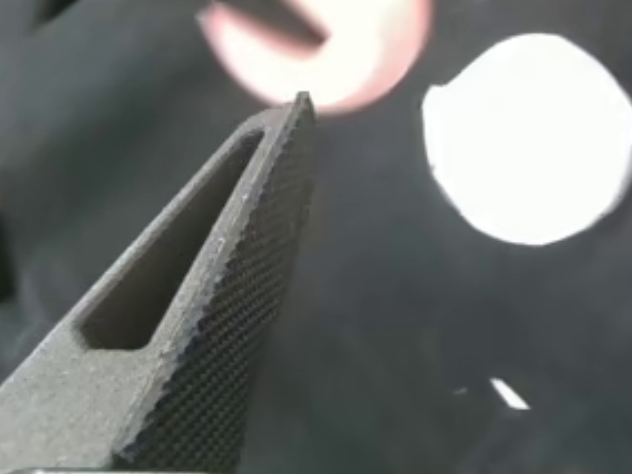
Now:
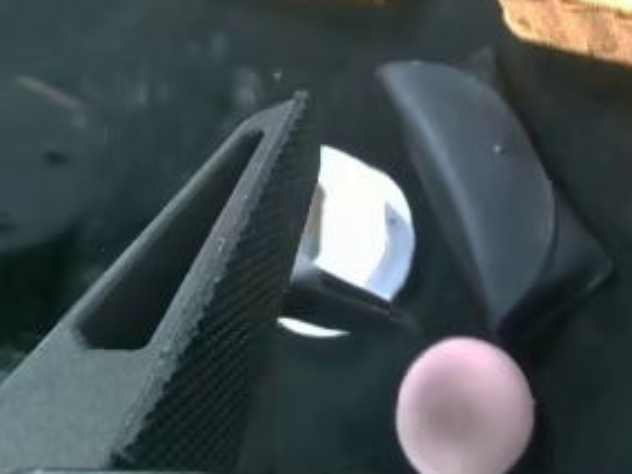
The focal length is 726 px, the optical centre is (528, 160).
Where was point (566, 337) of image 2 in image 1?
out of view
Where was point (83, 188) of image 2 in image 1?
hidden
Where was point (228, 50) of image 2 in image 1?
out of view
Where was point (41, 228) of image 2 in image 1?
hidden
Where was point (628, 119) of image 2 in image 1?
out of view
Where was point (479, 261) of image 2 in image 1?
out of view
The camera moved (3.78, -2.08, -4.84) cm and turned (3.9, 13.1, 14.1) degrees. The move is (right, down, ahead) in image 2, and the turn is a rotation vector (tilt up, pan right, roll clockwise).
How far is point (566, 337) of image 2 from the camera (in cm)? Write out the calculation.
In image 1: out of view, so can't triangulate
Estimated depth: about 37.7 cm
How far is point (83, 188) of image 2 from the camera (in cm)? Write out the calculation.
In image 1: hidden, so can't triangulate
Estimated depth: about 51.2 cm
